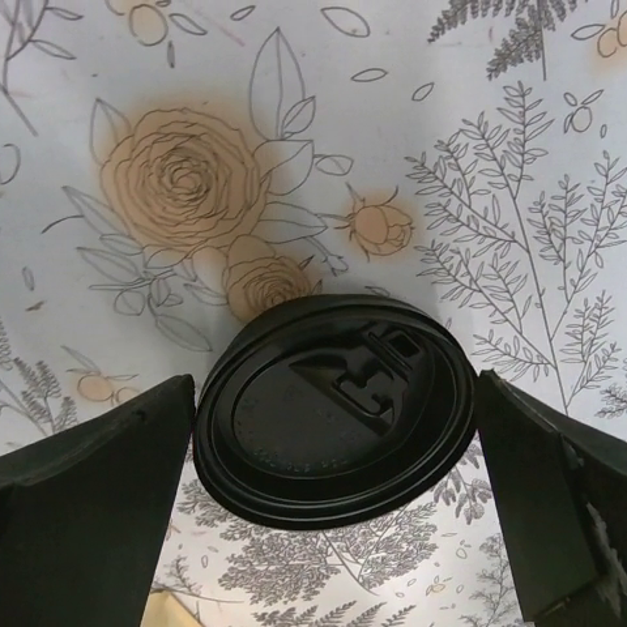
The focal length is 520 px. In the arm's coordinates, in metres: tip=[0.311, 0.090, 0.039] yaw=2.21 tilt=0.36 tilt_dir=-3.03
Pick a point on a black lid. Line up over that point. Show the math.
Black lid: pixel (333, 414)
Spot straight below the gripper: (327, 362)
Gap right in the image ≈ 0.002 m
Gap up in the image ≈ -0.021 m
Image right, in the arm's axes = (cos(yaw), sin(yaw)) = (cos(2.21), sin(2.21)) = (-0.597, 0.803)
Image up, in the arm's axes = (-sin(yaw), cos(yaw)) = (-0.803, -0.597)
Move = gap right * image right + gap up * image up = 0.002 * (-0.597, 0.803) + (-0.021) * (-0.803, -0.597) = (0.016, 0.014) m
New position = tip + move = (0.311, 0.090) + (0.016, 0.014) = (0.327, 0.104) m
Distance to move = sqrt(0.016^2 + 0.014^2) = 0.021 m
Lined up before the move (within 0.02 m)? 0.021 >= 0.02, so no
